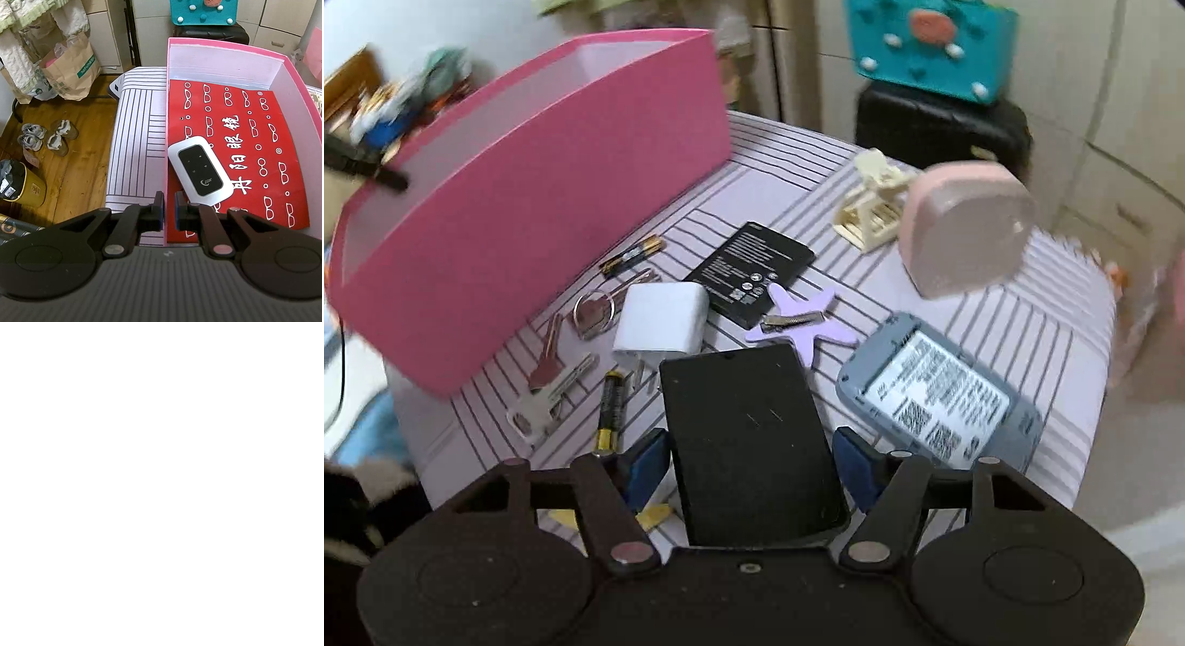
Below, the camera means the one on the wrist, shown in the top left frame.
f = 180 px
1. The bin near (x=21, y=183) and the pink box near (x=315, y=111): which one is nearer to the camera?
pink box
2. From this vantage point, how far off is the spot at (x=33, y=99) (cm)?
124.3
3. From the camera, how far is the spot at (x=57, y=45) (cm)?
77.3
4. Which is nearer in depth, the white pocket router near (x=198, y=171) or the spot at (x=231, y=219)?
spot at (x=231, y=219)
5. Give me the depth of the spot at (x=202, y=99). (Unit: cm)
28.6
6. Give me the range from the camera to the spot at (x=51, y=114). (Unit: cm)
116.4
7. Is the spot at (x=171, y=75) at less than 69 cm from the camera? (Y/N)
Y
